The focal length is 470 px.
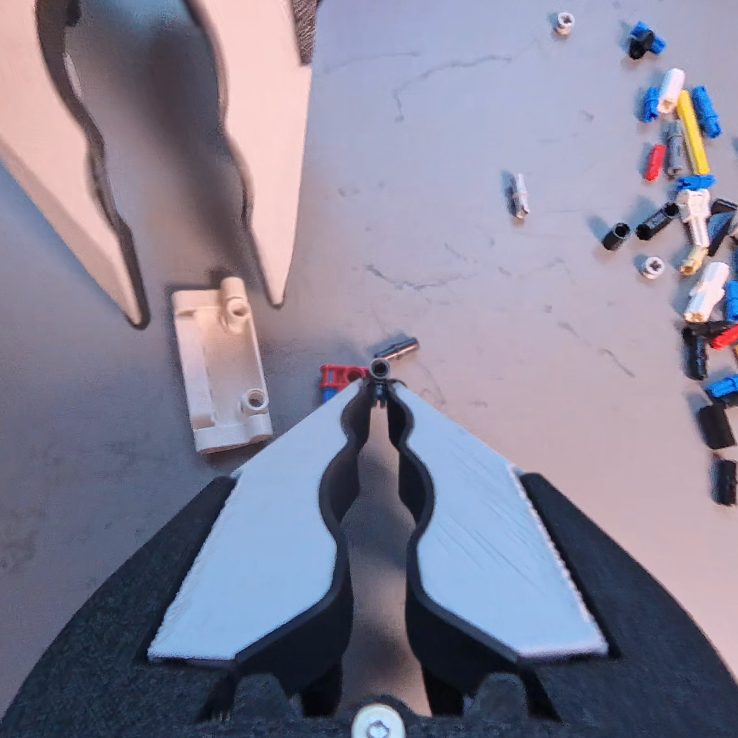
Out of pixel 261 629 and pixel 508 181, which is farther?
pixel 508 181

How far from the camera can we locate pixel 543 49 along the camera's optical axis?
220 millimetres

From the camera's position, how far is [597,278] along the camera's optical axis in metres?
0.184

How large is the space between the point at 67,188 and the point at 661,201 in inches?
8.17

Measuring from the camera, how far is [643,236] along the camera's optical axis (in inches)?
7.35

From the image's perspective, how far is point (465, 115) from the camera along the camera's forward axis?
0.207 meters

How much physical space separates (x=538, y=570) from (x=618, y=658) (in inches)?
0.64

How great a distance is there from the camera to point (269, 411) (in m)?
0.161

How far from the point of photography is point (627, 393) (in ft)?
0.554

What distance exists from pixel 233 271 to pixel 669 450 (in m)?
0.171

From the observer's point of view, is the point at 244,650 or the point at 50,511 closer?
the point at 244,650

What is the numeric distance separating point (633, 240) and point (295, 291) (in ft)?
0.440

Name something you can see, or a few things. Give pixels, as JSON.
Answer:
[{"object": "small dark grey connector", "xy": [379, 369]}]

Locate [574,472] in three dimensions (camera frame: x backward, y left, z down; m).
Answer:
(-0.158, -0.072, 0.037)

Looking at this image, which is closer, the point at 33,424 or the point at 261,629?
the point at 261,629

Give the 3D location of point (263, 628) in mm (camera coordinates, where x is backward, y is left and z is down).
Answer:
(-62, 15, 37)

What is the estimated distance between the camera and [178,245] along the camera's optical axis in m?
0.181

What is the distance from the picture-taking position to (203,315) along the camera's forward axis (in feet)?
0.562
